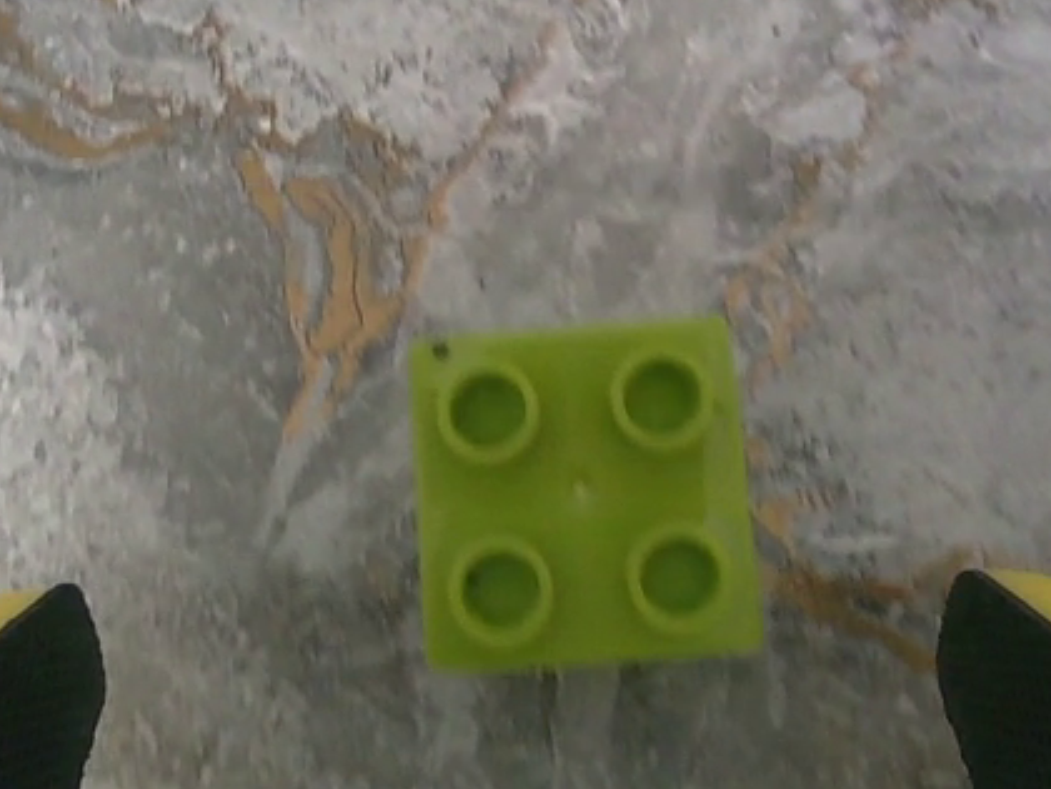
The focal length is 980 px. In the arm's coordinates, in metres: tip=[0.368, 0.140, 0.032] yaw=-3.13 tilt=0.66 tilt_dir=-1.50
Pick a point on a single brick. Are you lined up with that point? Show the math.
Single brick: at (584, 492)
Going straight down, the gripper lands at: (517, 629)
Gap right in the picture ≈ 0.007 m
Gap up in the picture ≈ 0.013 m
Picture right, in the arm's axes = (cos(yaw), sin(yaw)) = (cos(-3.13), sin(-3.13)) = (-1.000, -0.012)
Picture up, in the arm's axes = (-sin(yaw), cos(yaw)) = (0.012, -1.000)
Move = gap right · picture right + gap up · picture up = 0.007 · (-1.000, -0.012) + 0.013 · (0.012, -1.000) = (-0.007, -0.013) m
New position = tip + move = (0.368, 0.140) + (-0.007, -0.013) = (0.361, 0.127) m
Distance to move = √((-0.007)² + (-0.013)²) = 0.015 m
Lined up (within 0.02 m)? 0.015 < 0.02, so yes
